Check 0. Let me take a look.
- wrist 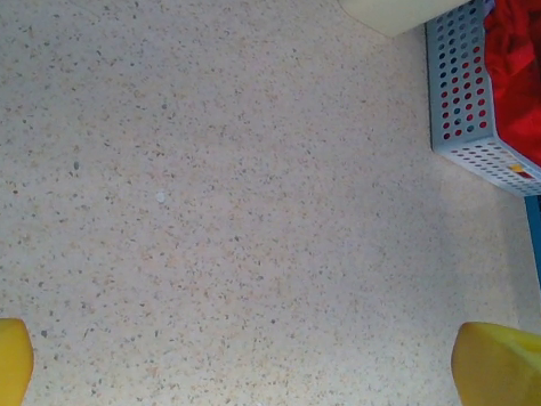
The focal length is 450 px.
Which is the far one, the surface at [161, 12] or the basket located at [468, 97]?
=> The basket located at [468, 97].
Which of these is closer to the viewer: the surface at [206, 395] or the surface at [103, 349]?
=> The surface at [103, 349].
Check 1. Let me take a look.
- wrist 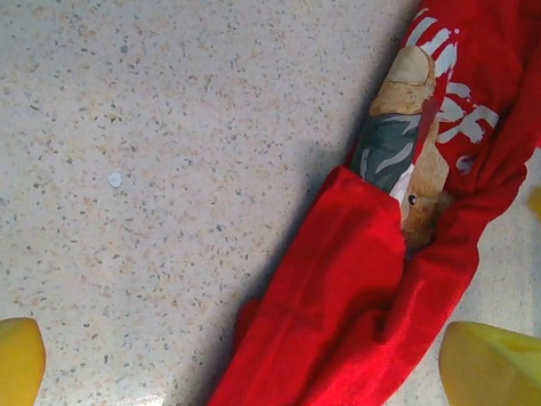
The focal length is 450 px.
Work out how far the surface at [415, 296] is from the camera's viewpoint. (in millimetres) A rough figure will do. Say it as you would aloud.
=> Three hundred thirty-six millimetres.
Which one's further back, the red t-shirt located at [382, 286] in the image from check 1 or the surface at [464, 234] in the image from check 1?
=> The surface at [464, 234] in the image from check 1.
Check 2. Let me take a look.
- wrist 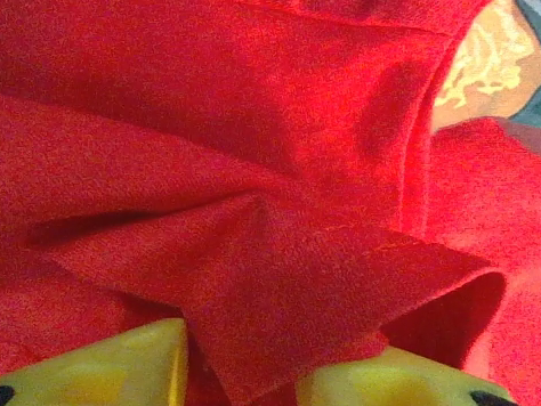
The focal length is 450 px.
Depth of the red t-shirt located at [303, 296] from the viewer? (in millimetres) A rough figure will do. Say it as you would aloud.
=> Seventy-nine millimetres.
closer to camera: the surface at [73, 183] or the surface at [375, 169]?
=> The surface at [73, 183].
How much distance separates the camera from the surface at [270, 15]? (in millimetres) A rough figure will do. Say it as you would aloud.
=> One hundred three millimetres.
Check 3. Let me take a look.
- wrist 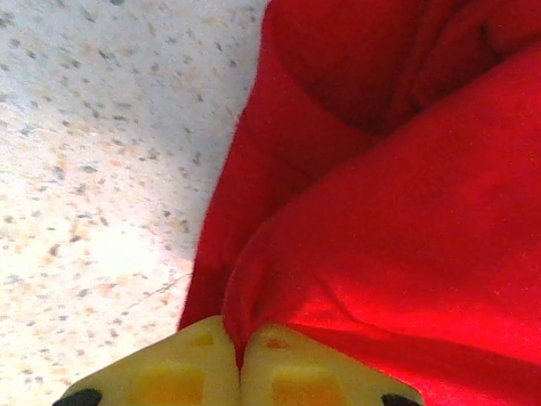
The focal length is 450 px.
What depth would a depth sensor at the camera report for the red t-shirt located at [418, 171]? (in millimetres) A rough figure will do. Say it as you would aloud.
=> One hundred twenty-four millimetres.
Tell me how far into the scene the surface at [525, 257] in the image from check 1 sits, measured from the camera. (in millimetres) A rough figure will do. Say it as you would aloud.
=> Five hundred seventy-seven millimetres.
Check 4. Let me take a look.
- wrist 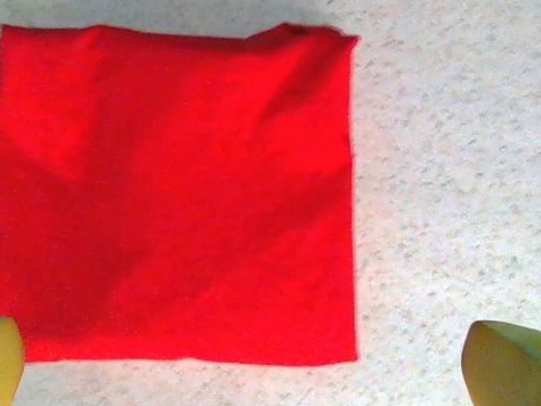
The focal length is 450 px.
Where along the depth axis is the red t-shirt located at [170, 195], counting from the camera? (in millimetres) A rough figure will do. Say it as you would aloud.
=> Two hundred sixty-three millimetres.
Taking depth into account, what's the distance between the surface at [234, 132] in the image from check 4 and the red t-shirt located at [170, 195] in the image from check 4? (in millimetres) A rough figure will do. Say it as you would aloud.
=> Fifty-four millimetres.
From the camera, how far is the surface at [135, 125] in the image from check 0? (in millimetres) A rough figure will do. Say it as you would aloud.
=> Three hundred fourteen millimetres.
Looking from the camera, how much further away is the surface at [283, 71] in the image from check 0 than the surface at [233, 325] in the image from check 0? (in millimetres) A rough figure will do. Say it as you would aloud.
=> Eighty-six millimetres.
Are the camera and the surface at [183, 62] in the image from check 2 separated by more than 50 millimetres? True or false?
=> True.
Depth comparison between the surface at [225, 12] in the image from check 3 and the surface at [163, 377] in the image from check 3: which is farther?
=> The surface at [225, 12] in the image from check 3.
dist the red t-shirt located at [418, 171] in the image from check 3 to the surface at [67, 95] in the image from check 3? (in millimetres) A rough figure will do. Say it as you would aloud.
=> One hundred five millimetres.
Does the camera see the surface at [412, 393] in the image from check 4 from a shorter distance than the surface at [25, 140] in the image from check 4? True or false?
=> False.
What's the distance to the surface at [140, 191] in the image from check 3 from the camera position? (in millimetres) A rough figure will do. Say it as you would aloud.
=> One hundred thirty-seven millimetres.
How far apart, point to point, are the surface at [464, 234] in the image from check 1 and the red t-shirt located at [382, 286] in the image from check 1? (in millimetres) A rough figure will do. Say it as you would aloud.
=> One hundred fourteen millimetres.
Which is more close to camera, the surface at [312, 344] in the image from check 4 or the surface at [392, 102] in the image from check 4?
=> The surface at [312, 344] in the image from check 4.
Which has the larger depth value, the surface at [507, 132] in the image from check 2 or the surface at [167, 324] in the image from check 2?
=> The surface at [507, 132] in the image from check 2.
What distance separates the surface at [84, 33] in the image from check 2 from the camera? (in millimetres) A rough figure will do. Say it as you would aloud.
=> One hundred one millimetres.
